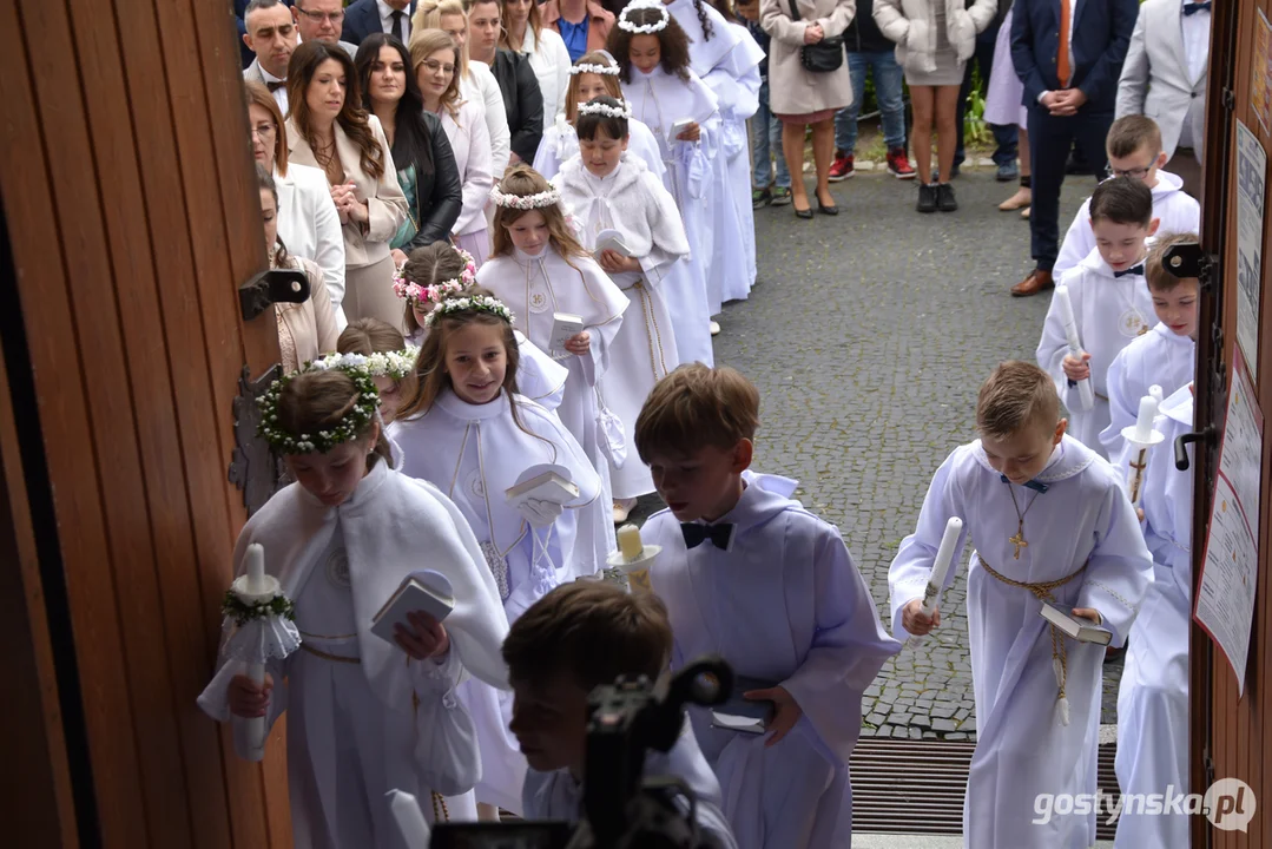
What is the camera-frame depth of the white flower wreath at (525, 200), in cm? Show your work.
Edge pixels: (490, 197), (559, 199)
True size across the view ≈ 31.5 cm
Size in the image = sqrt((559 - 490)^2 + (199 - 197)^2) = 69 px
Focal length ≈ 1470 px
Depth = focal length * true size / size in the image = 1470 * 31.5 / 69 = 671.1 cm
